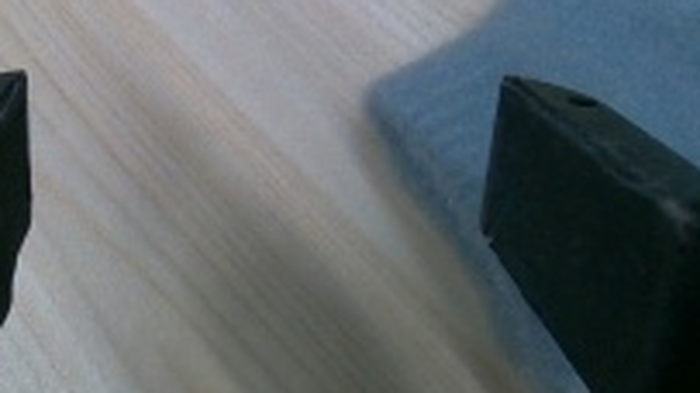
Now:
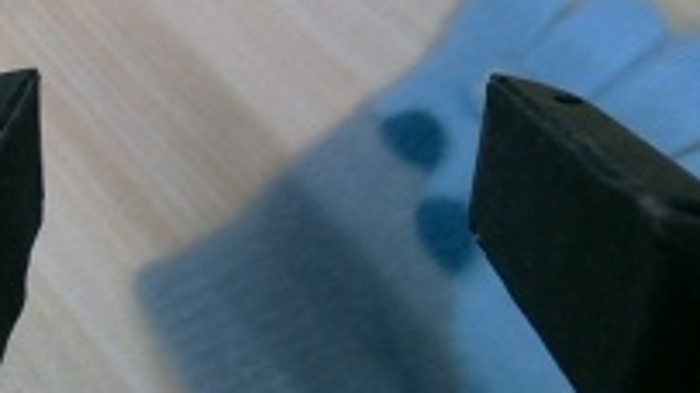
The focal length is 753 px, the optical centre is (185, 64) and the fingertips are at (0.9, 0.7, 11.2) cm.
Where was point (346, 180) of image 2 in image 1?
out of view
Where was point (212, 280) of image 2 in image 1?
[471, 79]
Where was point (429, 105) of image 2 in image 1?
out of view
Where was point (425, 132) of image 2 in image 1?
out of view
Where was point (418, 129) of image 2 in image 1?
out of view
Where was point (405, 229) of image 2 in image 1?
[697, 16]
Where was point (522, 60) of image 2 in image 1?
out of view
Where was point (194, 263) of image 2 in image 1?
[445, 66]
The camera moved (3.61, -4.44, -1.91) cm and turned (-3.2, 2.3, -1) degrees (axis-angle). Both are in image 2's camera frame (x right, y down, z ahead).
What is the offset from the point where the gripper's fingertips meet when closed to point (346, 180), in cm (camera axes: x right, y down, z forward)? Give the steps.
Match in image 1: out of view, so can't triangulate
Depth by eye ~ 14.9 cm
Right of the camera = (x - centre x) * depth / focal length = (346 - 185) * 14.9 / 753 = 3.2 cm
Down from the camera = (y - centre y) * depth / focal length = (180 - 64) * 14.9 / 753 = 2.3 cm
From the fingertips = (right, down, depth) - fingertips = (3.2, 2.3, 14.9) - (0.9, 0.7, 11.2) = (2.3, 1.6, 3.7) cm
Between the fingers? no
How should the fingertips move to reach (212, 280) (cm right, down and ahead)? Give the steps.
Match in image 1: (471, 79)
Lens distortion: small
Without the rotation = (471, 79) rotated by (3.2, -2.3, 1) degrees = (437, 42)
Shift in y = 42 - 280 = -238 px
Pixels from centre = 42 - 64 = -22 px
Depth = (focal length * move down - pixels from centre * move ahead) / shift = (753 * (-4.44) - (-22) * (-1.91)) / (-238) = (-3343.32 - 42.02) / (-238) = -3385.34 / (-238) = 14.2 cm
Right of the camera = (x - centre x) * depth / focal length = (212 - 185) * 14.2 / 753 = 0.5 cm
Down from the camera = (y - centre y) * depth / focal length = (280 - 64) * 14.2 / 753 = 4.1 cm
From the fingertips = (right, down, depth) - fingertips = (0.5, 4.1, 14.2) - (0.9, 0.7, 11.2) = (-0.4, 3.4, 3.0) cm
Between the fingers? no
